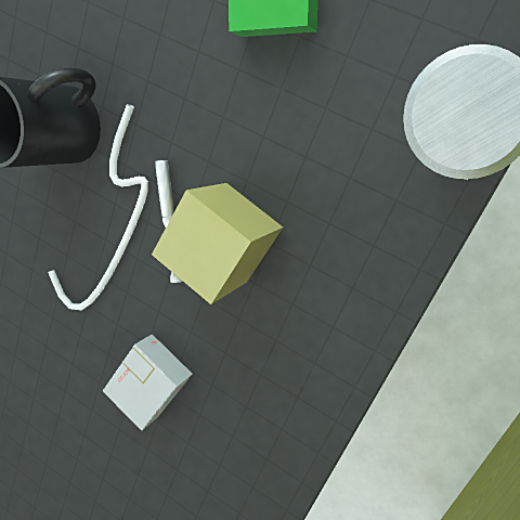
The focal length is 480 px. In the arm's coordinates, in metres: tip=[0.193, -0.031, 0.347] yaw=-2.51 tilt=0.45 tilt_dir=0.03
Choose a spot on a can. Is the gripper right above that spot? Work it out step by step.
Can: pixel (472, 112)
Going straight down, the gripper lands at: (427, 181)
Error right in the image ≈ 0.026 m
Error up in the image ≈ 0.039 m
Image right, in the arm's axes = (cos(yaw), sin(yaw)) = (cos(-2.51), sin(-2.51)) = (-0.807, -0.590)
Image up, in the arm's axes = (-sin(yaw), cos(yaw)) = (0.590, -0.807)
Move = error right × image right + error up × image up = 0.026 × (-0.807, -0.590) + 0.039 × (0.590, -0.807) = (0.002, -0.047) m
Target = tip + move = (0.193, -0.031) + (0.002, -0.047) = (0.195, -0.078) m
Length of the move = √(0.002² + (-0.047)²) = 0.047 m
Lined up (within 0.02 m)? 0.047 ≥ 0.02, so no
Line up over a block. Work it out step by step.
Block: pixel (216, 239)
Going straight down, the gripper lands at: (427, 181)
Error right in the image ≈ -0.134 m
Error up in the image ≈ -0.043 m
Image right, in the arm's axes = (cos(yaw), sin(yaw)) = (cos(-2.51), sin(-2.51)) = (-0.807, -0.590)
Image up, in the arm's axes = (-sin(yaw), cos(yaw)) = (0.590, -0.807)
Move = error right × image right + error up × image up = -0.134 × (-0.807, -0.590) + (-0.043) × (0.590, -0.807) = (0.083, 0.114) m
Target = tip + move = (0.193, -0.031) + (0.083, 0.114) = (0.276, 0.083) m
Length of the move = √(0.083² + 0.114²) = 0.141 m
Lined up before moving (within 0.02 m)? 0.141 ≥ 0.02, so no
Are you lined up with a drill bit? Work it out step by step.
Drill bit: pixel (166, 198)
Going straight down, the gripper lands at: (427, 181)
Error right in the image ≈ -0.209 m
Error up in the image ≈ -0.024 m
Image right, in the arm's axes = (cos(yaw), sin(yaw)) = (cos(-2.51), sin(-2.51)) = (-0.807, -0.590)
Image up, in the arm's axes = (-sin(yaw), cos(yaw)) = (0.590, -0.807)
Move = error right × image right + error up × image up = -0.209 × (-0.807, -0.590) + (-0.024) × (0.590, -0.807) = (0.155, 0.143) m
Target = tip + move = (0.193, -0.031) + (0.155, 0.143) = (0.348, 0.112) m
Length of the move = √(0.155² + 0.143²) = 0.211 m
Lined up (within 0.02 m)? 0.211 ≥ 0.02, so no
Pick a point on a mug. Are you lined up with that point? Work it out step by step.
Mug: pixel (42, 117)
Going straight down, the gripper lands at: (427, 181)
Error right in the image ≈ -0.281 m
Error up in the image ≈ 0.039 m
Image right, in the arm's axes = (cos(yaw), sin(yaw)) = (cos(-2.51), sin(-2.51)) = (-0.807, -0.590)
Image up, in the arm's axes = (-sin(yaw), cos(yaw)) = (0.590, -0.807)
Move = error right × image right + error up × image up = -0.281 × (-0.807, -0.590) + 0.039 × (0.590, -0.807) = (0.250, 0.134) m
Target = tip + move = (0.193, -0.031) + (0.250, 0.134) = (0.443, 0.103) m
Length of the move = √(0.250² + 0.134²) = 0.284 m
Lined up (within 0.02 m)? 0.284 ≥ 0.02, so no
